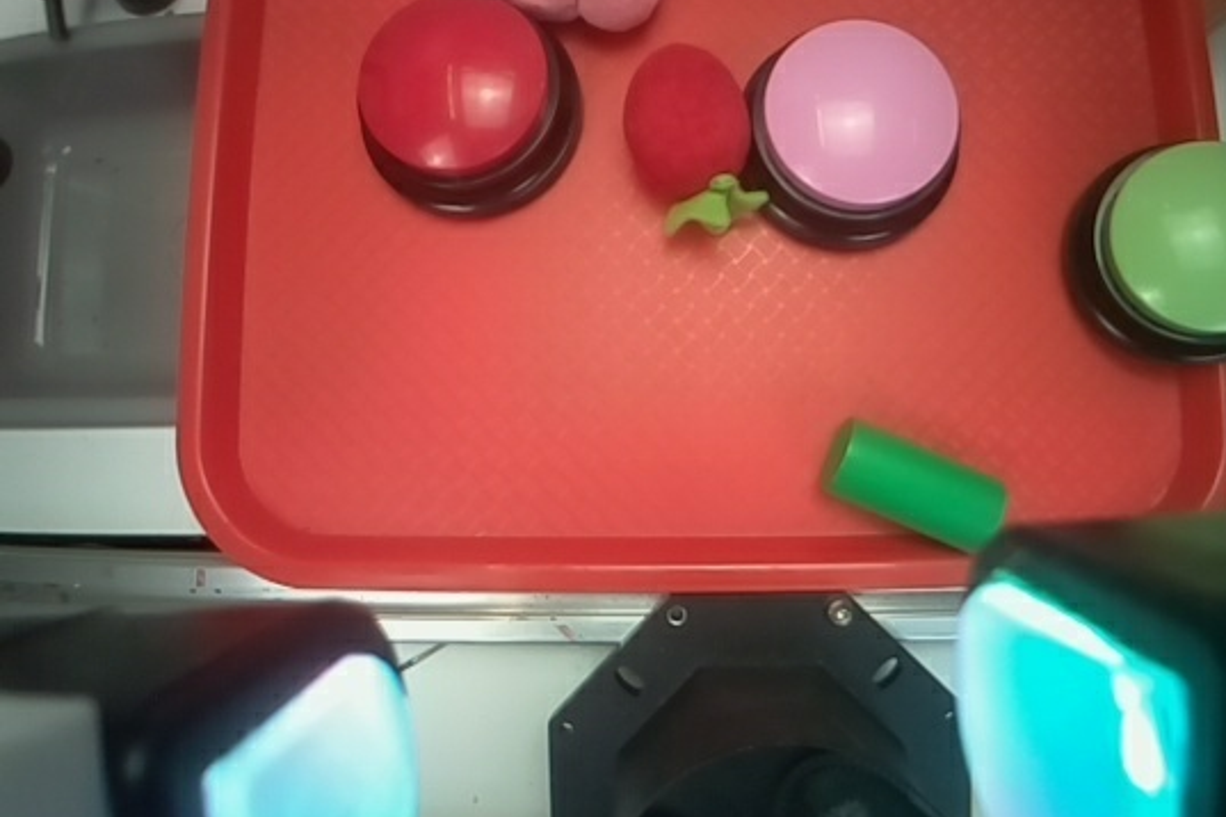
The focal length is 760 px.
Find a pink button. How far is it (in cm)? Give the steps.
Location: (859, 126)
Opposite edges: (765, 78), (953, 156)
Size in pixels = sqrt((953 - 765)^2 + (156 - 78)^2) = 204 px
Physical size ≈ 7.5 cm
Depth = focal length * physical size / size in pixels = 760 * 7.5 / 204 = 27.9 cm
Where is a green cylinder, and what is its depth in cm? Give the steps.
Location: (916, 484)
Opposite edges: (902, 525), (932, 453)
Size in pixels = sqrt((932 - 902)^2 + (525 - 453)^2) = 78 px
Physical size ≈ 2.8 cm
Depth = focal length * physical size / size in pixels = 760 * 2.8 / 78 = 27.3 cm
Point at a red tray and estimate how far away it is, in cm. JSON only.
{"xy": [571, 480], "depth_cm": 29.6}
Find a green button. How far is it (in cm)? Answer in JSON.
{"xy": [1204, 245], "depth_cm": 26.0}
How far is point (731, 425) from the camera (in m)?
0.298
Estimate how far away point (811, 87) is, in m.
0.276
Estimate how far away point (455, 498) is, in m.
0.295
